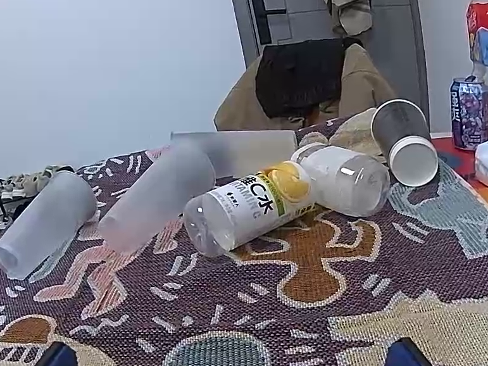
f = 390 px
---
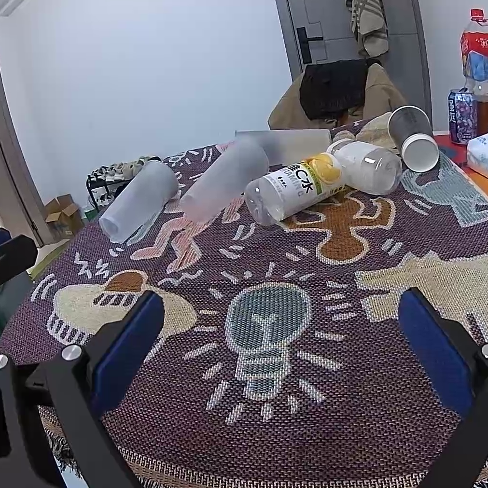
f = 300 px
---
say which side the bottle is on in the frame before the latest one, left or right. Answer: Right.
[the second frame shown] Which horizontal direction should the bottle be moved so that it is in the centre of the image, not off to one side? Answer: Left.
